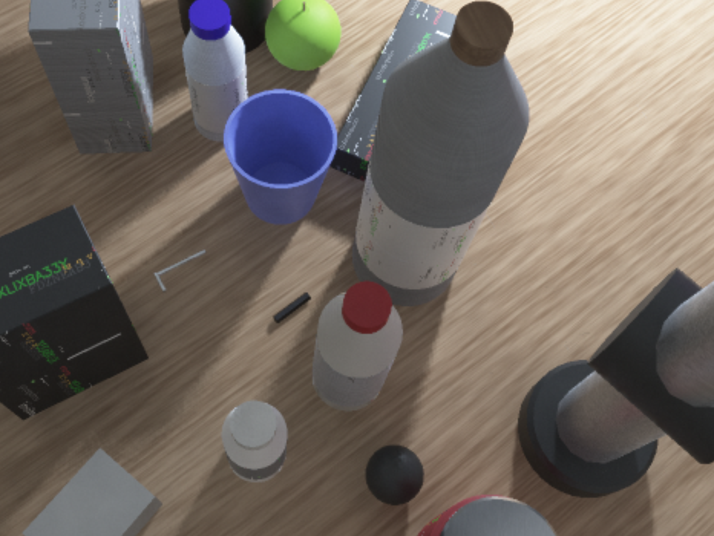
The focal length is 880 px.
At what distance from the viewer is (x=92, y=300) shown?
1.759 feet

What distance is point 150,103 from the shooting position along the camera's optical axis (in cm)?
75.6

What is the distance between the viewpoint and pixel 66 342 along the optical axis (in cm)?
57.1

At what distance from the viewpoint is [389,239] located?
61.2 centimetres

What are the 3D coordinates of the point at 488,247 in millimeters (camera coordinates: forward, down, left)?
(743, -18, -111)

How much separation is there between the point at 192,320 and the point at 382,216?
0.646ft

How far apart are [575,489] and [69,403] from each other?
0.382 meters

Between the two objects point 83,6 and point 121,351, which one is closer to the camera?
point 83,6

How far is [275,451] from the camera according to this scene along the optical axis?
58.6cm

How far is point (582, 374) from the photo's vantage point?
67.1 centimetres

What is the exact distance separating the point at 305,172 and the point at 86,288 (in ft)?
0.884

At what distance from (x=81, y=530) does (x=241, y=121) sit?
31.9 cm

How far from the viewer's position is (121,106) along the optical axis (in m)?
0.680

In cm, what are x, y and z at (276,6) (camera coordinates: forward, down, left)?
(75.4, -22.7, 7.0)

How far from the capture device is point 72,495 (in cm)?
60.0

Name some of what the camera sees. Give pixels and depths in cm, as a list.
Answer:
- bottle (213, 66): 66.0 cm
- cup (281, 152): 74.0 cm
- box (92, 34): 59.4 cm
